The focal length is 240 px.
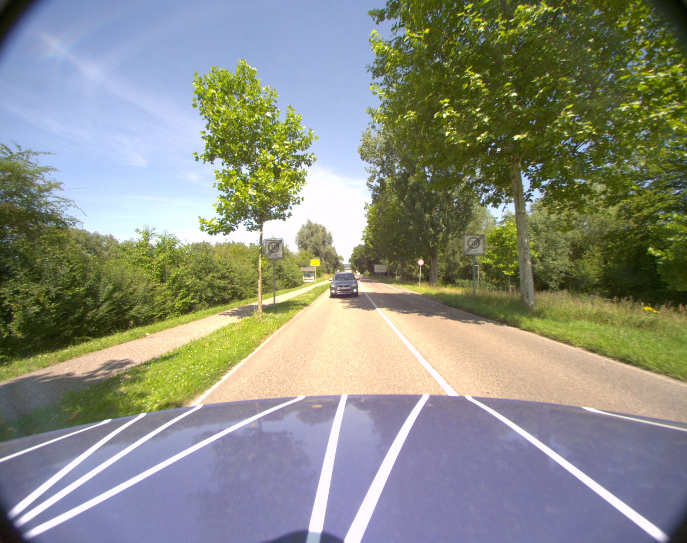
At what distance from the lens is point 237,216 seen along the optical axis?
8251 millimetres

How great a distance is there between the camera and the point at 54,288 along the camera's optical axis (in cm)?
606

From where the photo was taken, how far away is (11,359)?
5398 millimetres

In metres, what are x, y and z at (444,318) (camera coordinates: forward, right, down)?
(8.51, 3.50, 1.54)

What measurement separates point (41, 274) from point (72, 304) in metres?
0.99

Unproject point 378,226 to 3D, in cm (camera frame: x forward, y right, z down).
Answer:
(4878, 686, -962)

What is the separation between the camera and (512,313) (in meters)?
7.89

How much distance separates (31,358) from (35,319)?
3.31 feet

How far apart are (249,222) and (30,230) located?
5836 millimetres

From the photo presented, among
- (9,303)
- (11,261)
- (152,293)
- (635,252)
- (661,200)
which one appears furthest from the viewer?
(635,252)

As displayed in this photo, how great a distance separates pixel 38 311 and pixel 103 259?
2.57 metres

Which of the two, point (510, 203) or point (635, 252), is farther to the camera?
point (635, 252)

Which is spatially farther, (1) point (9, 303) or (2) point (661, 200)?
(2) point (661, 200)

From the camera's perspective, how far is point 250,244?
26336 millimetres

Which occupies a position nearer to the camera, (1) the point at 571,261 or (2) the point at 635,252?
(2) the point at 635,252

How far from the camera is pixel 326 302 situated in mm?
14149

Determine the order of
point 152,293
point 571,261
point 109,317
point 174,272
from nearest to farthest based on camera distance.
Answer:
1. point 109,317
2. point 152,293
3. point 174,272
4. point 571,261

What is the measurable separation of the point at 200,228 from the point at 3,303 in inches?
177

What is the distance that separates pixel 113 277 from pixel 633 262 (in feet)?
94.6

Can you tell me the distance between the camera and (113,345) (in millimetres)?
6512

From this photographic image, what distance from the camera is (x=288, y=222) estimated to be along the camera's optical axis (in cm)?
905

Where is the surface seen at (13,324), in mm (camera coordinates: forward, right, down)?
(5068, -6953, 1057)

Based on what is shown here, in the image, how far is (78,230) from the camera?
7.63 m
